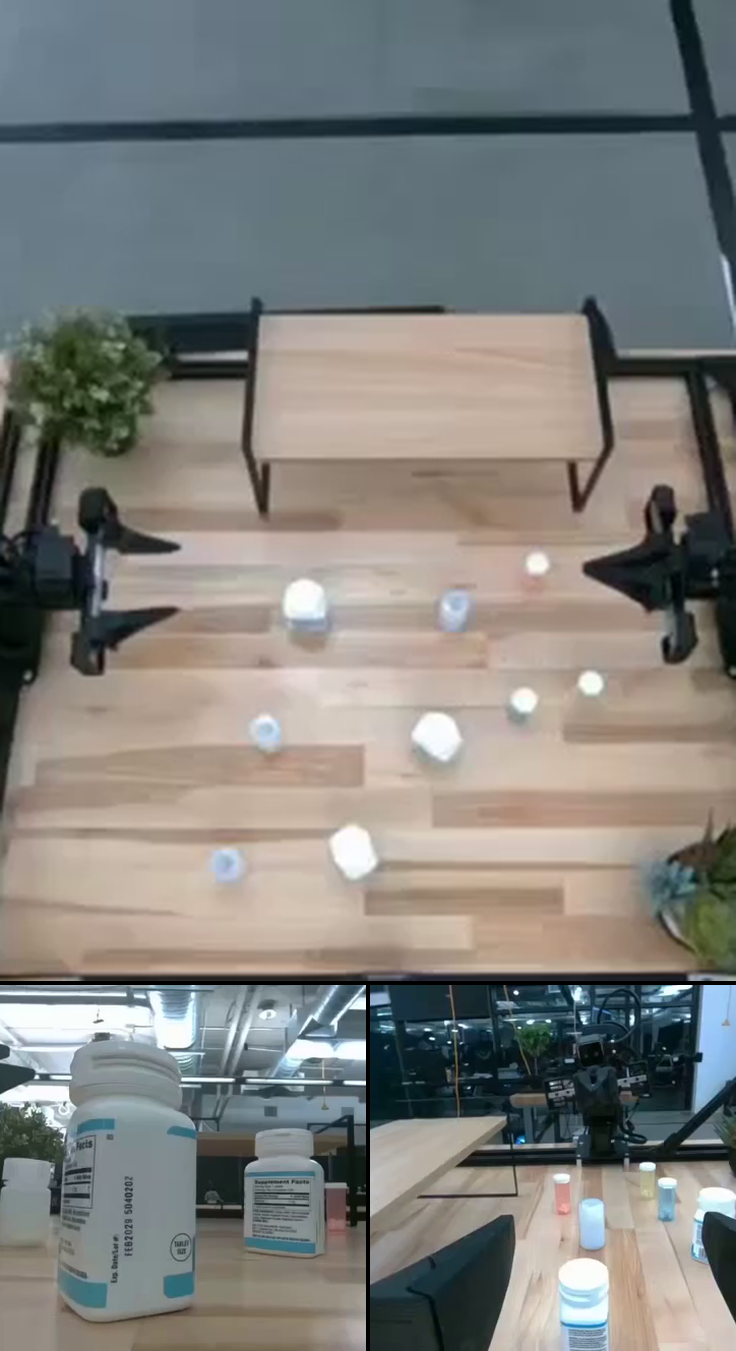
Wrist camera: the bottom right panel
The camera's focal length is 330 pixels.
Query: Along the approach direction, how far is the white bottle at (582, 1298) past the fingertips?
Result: 0.094 m
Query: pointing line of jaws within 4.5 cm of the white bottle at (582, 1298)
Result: No
